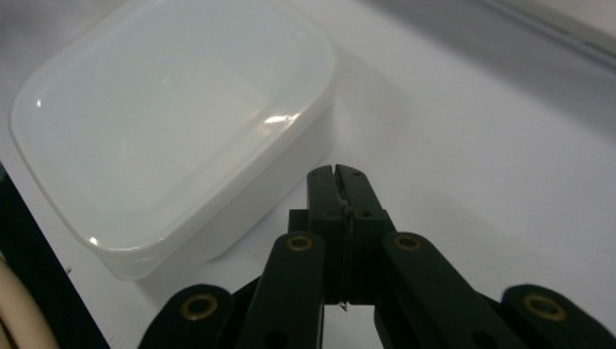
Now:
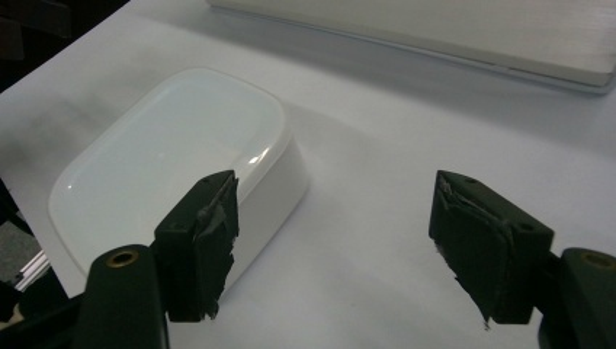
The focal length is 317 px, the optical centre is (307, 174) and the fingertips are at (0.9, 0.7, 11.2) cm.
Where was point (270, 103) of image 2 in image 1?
[321, 47]
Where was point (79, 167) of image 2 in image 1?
[51, 77]
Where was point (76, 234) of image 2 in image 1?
[49, 168]
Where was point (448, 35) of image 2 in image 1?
out of view
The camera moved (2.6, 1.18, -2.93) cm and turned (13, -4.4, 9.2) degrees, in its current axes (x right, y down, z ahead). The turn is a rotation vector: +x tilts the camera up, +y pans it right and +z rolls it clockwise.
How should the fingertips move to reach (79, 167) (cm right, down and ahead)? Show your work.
In image 1: (51, 77)
Lens distortion: small
With the camera's turn undone = (51, 77) rotated by (-13, 4.4, -9.2) degrees = (89, 191)
Shift in y = 191 - 167 = 24 px
Pixels from centre = 191 - 174 = 17 px
Depth = (focal length * move down - pixels from centre * move ahead) / shift = (317 * 1.18 - 17 * (-2.93)) / 24 = (374.06 - (-49.81)) / 24 = 423.87 / 24 = 17.7 cm
Right of the camera ~ -12.9 cm
Down from the camera ~ -0.3 cm
Offset = (right, down, depth) - fingertips = (-12.9, -0.3, 17.7) - (0.9, 0.7, 11.2) = (-13.8, -1.0, 6.5) cm
Between the fingers? no
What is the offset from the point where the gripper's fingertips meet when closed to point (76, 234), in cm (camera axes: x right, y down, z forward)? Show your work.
In image 1: (49, 168)
Lens distortion: small
With the camera's turn undone = (49, 168) rotated by (-13, 4.4, -9.2) degrees = (87, 278)
Shift in y = 278 - 234 = 44 px
Pixels from centre = 278 - 174 = 104 px
Depth = (focal length * move down - pixels from centre * move ahead) / shift = (317 * 1.18 - 104 * (-2.93)) / 44 = (374.06 - (-304.72)) / 44 = 678.78 / 44 = 15.4 cm
Right of the camera ~ -11.4 cm
Down from the camera ~ 3.0 cm
Offset = (right, down, depth) - fingertips = (-11.4, 3.0, 15.4) - (0.9, 0.7, 11.2) = (-12.3, 2.3, 4.2) cm
Between the fingers? no
